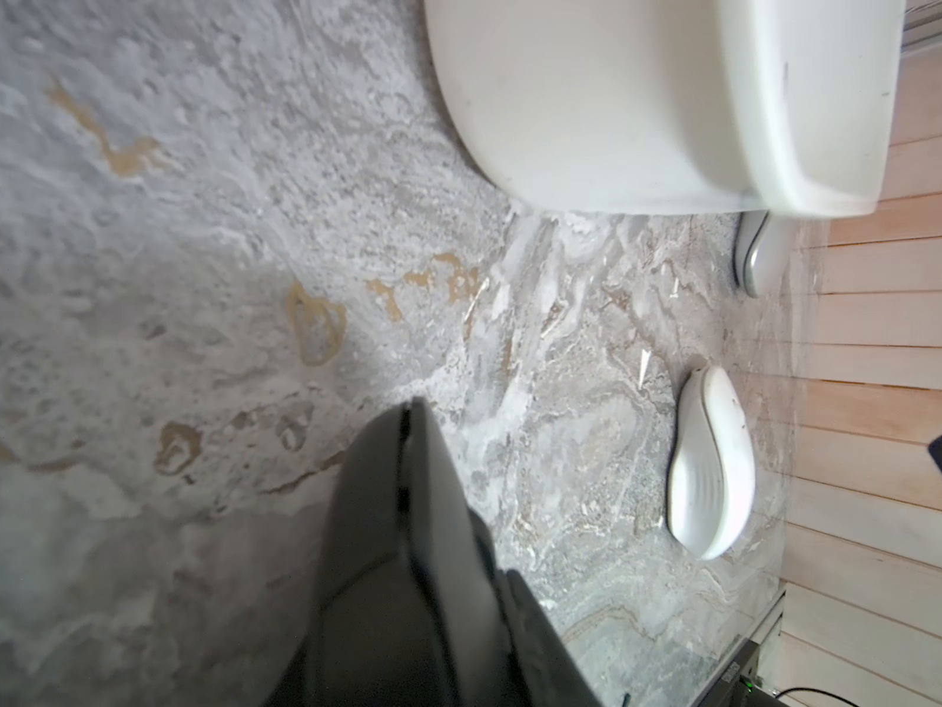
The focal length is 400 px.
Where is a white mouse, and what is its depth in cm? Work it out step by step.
Pixel: (711, 487)
Endpoints: (708, 560), (716, 366)
Size in the image = sqrt((716 - 708)^2 + (560 - 366)^2) = 194 px
True size ≈ 10.5 cm
Depth = focal length * true size / size in the image = 400 * 10.5 / 194 = 21.6 cm
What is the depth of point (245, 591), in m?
0.079
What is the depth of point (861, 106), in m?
0.173
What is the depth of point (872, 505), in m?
0.538
